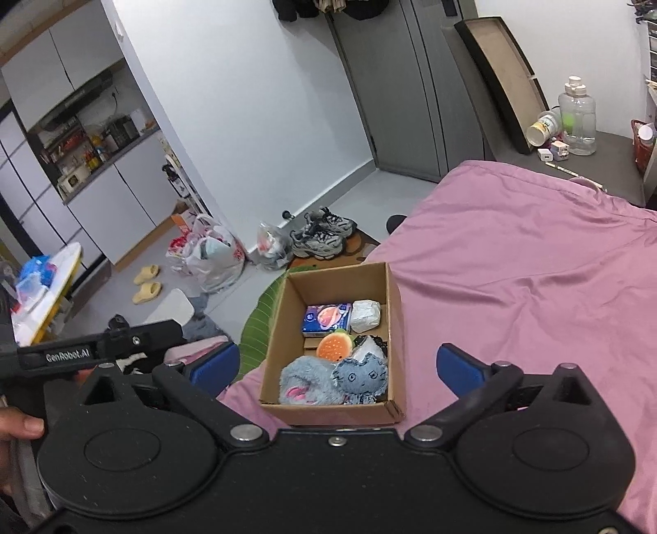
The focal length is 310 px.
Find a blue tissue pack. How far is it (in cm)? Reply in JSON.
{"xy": [322, 319], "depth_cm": 46.3}
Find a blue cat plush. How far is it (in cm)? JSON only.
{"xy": [364, 380], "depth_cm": 33.0}
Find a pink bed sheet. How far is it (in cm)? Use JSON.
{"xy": [530, 269], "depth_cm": 42.0}
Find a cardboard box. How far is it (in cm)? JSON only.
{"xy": [368, 280], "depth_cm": 44.3}
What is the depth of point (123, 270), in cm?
203.6
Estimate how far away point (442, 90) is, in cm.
109.7
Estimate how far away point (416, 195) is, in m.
1.479
